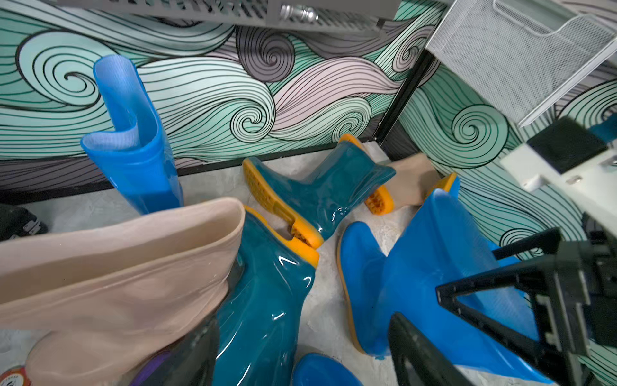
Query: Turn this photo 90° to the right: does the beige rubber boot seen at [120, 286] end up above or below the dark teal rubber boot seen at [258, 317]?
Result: above
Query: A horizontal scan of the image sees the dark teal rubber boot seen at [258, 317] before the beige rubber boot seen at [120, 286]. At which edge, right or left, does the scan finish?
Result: left
